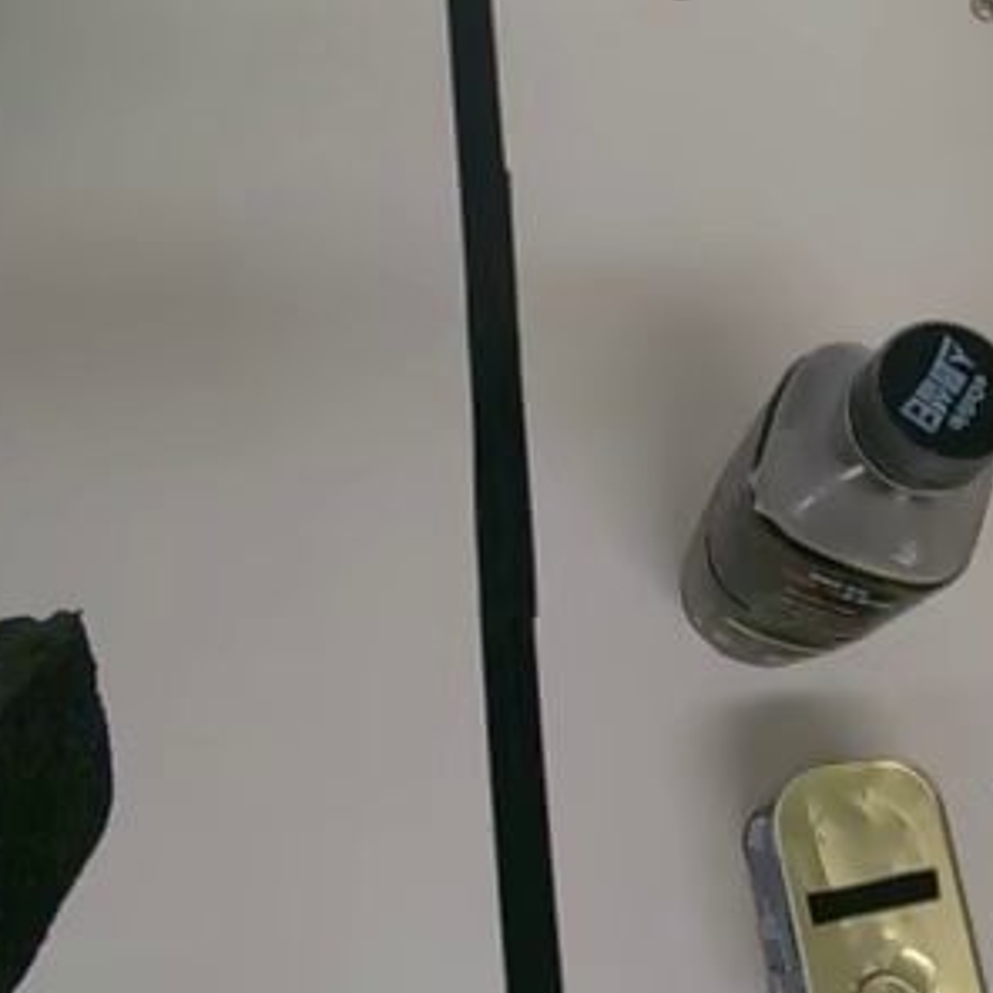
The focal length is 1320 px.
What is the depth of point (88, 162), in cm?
47.4
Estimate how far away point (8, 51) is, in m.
0.481
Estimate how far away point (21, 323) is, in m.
0.451
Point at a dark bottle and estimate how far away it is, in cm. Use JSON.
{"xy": [816, 548], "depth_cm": 35.6}
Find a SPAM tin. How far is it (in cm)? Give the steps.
Location: (883, 934)
Opposite edges: (765, 958), (967, 910)
Size in the image = sqrt((967 - 765)^2 + (958 - 910)^2) = 208 px
True size: about 6.5 cm
Distance from the camera = focal length * true size / size in the image = 1320 * 6.5 / 208 = 41.2 cm
